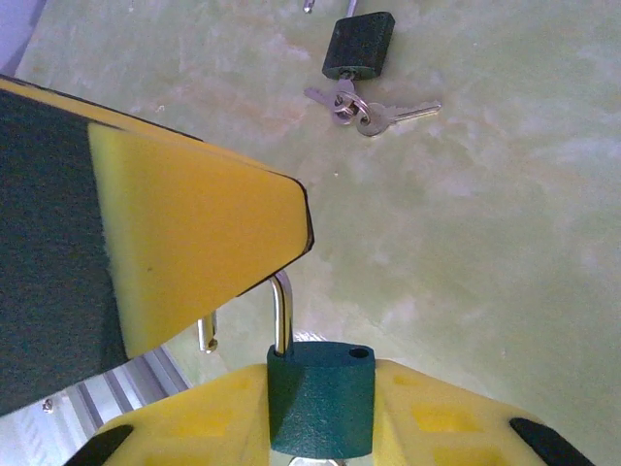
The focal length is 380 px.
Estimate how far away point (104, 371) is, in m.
0.058
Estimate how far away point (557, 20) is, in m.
0.148
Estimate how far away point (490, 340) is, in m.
0.142
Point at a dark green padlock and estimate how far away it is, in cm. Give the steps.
Location: (320, 398)
Opposite edges: (267, 366), (375, 366)
Apparent span = 375 - 267 = 108 px
Real span ≈ 2.4 cm
Distance = focal length · real span / apparent span = 380 · 2.4 / 108 = 8.4 cm
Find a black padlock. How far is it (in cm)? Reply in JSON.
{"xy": [359, 46], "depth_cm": 17.9}
